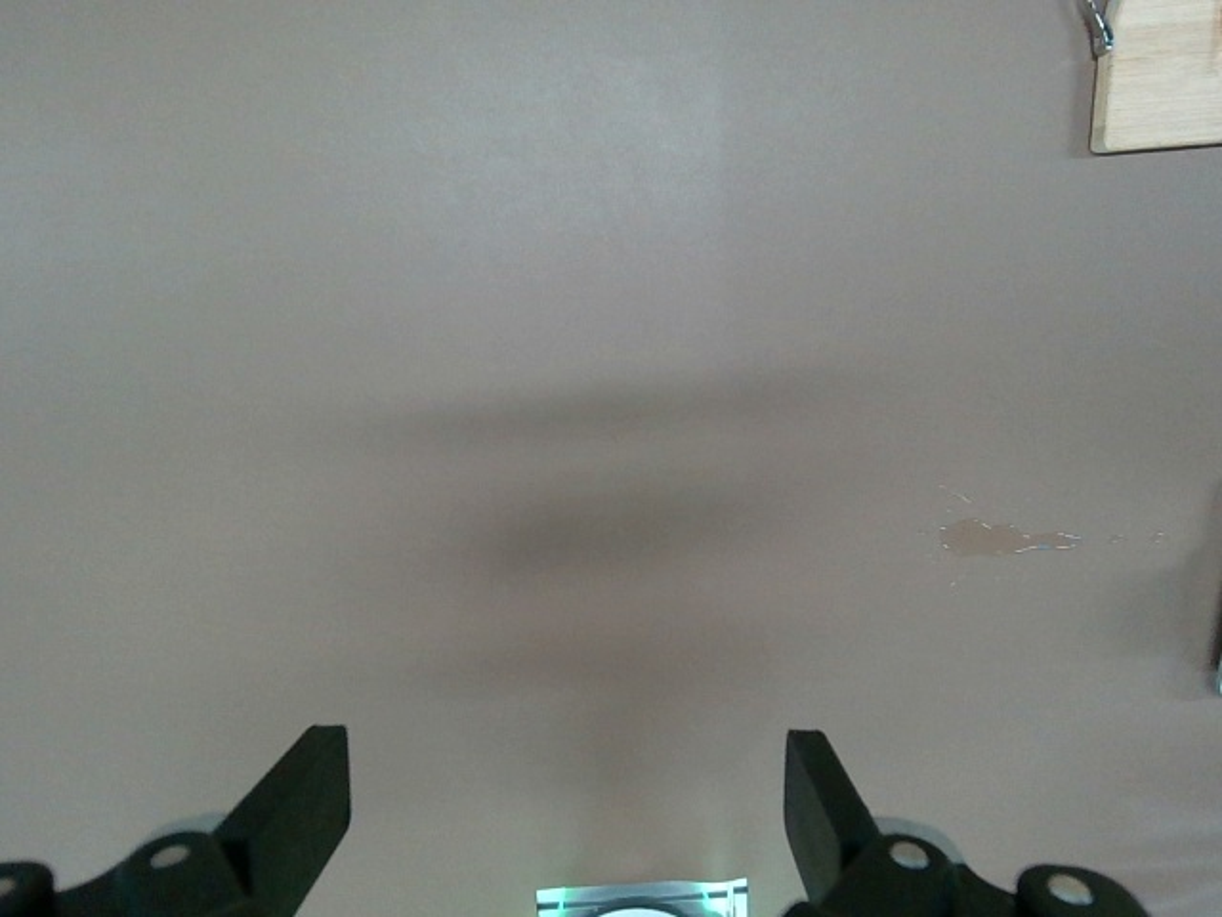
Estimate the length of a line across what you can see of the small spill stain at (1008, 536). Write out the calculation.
True span ≈ 10.6 cm
Endpoints: (942, 536), (1074, 536)
Span in the image = 1074 - 942 = 132 px
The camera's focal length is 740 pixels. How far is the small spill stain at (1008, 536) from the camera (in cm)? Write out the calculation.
Distance from the camera = focal length * true span / span in the image = 740 * 10.6 / 132 = 59.4 cm
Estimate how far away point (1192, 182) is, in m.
0.503
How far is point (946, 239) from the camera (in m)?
0.513
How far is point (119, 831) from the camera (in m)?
0.649
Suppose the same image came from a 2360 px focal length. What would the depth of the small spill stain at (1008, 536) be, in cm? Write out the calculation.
Distance from the camera = focal length * true span / span in the image = 2360 * 10.6 / 132 = 189.5 cm
